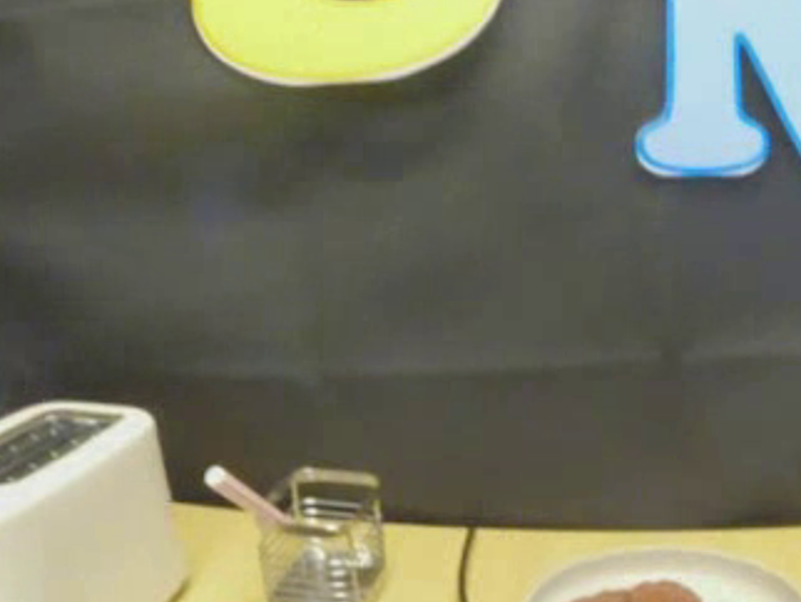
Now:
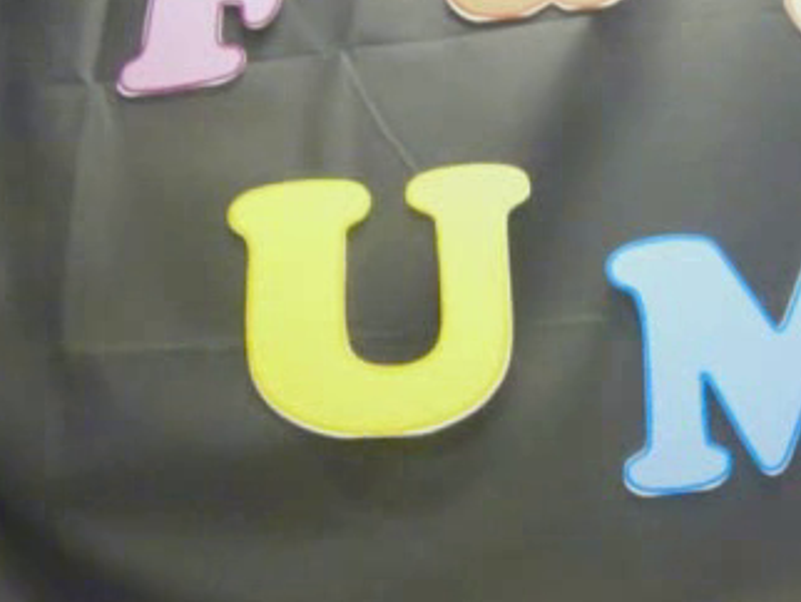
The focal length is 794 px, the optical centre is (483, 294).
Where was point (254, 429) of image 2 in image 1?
[198, 86]
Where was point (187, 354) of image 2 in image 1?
[127, 7]
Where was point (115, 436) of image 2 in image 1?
[40, 117]
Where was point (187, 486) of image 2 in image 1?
[116, 167]
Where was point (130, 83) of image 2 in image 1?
out of view
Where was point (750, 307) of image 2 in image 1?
out of view
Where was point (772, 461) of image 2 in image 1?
out of view
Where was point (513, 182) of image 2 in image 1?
out of view
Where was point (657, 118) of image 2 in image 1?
out of view
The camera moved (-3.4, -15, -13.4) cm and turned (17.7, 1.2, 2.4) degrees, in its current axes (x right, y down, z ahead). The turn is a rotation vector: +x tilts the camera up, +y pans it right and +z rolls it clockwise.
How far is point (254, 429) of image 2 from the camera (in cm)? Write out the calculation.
In image 1: (198, 86)
Lens distortion: too large to triangulate
Estimated depth ~ 83.2 cm
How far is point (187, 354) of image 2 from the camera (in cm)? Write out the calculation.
In image 1: (127, 7)
Lens distortion: too large to triangulate
Estimated depth ~ 85.9 cm
